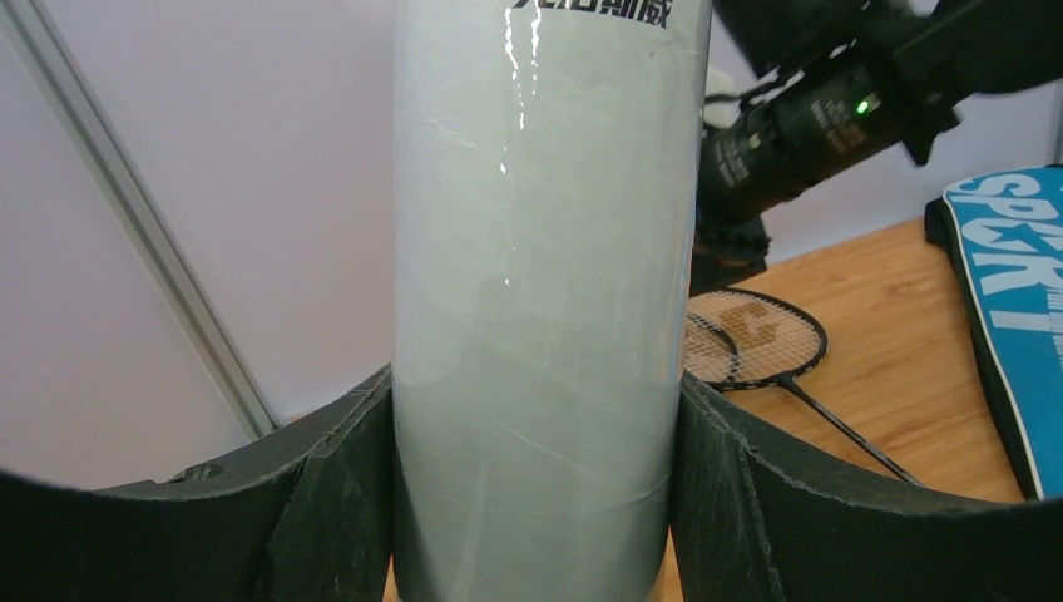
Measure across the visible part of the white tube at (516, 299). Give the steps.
Real size ~ 5.3 cm
Edge pixels: (396, 298), (684, 302)
Size in the image = sqrt((684 - 396)**2 + (302 - 298)**2) = 288 px
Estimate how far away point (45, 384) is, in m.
0.488
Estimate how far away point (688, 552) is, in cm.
11.5
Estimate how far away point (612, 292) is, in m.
0.089
